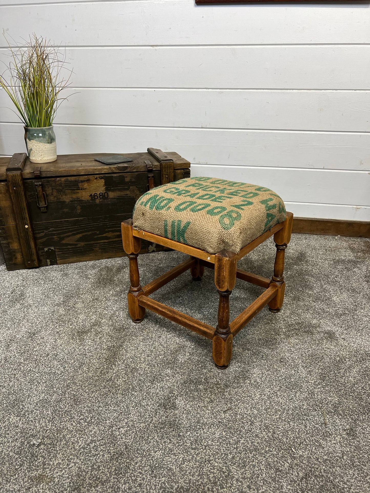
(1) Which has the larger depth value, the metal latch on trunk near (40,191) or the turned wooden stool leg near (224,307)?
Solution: the metal latch on trunk
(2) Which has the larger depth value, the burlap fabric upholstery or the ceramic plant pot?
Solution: the ceramic plant pot
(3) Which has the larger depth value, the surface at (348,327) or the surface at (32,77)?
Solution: the surface at (32,77)
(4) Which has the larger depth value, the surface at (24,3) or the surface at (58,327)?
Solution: the surface at (24,3)
